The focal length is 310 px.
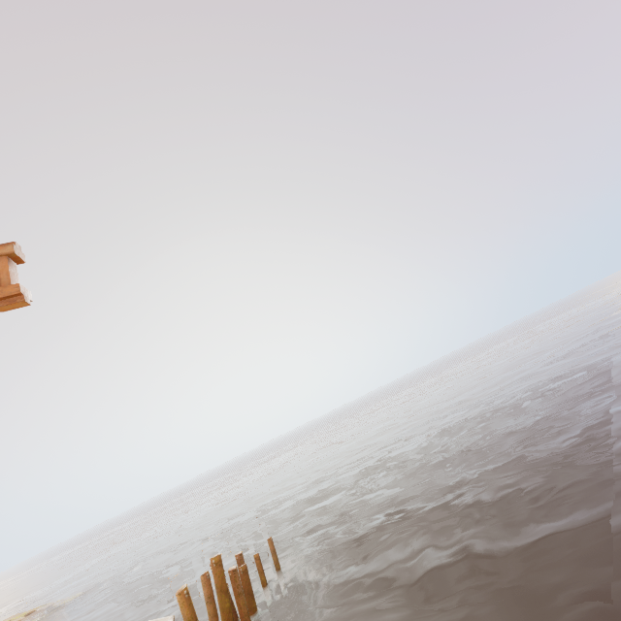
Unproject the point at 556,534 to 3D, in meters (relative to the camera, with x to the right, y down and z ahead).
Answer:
(6.08, 5.53, 7.67)

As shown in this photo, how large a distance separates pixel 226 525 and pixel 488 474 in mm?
24518

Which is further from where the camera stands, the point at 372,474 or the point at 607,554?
the point at 372,474

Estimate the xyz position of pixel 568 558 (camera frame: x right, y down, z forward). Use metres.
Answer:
(5.65, 5.43, 6.80)

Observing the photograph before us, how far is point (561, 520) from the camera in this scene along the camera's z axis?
8.05 meters

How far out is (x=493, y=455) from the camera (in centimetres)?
1438

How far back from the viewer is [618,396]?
14.2 m

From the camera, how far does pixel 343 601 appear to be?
911 centimetres

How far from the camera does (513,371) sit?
3562 cm

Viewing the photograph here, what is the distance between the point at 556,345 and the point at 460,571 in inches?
1625

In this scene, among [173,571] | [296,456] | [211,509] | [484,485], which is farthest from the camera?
[296,456]

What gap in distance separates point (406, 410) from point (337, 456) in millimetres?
16374

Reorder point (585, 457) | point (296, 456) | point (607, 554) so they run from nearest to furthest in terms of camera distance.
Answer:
point (607, 554) → point (585, 457) → point (296, 456)

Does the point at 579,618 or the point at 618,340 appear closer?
the point at 579,618

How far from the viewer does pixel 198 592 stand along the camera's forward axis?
15.2 metres

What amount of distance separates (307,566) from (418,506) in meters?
5.11

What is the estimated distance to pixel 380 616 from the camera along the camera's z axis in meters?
7.77

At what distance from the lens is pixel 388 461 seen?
22.5 meters

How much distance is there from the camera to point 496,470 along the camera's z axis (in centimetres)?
1276

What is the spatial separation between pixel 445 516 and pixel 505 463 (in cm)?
398

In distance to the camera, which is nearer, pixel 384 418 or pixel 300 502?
pixel 300 502

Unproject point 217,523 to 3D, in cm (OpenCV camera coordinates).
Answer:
(-915, 2104, 3067)

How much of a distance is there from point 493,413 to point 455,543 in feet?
49.1
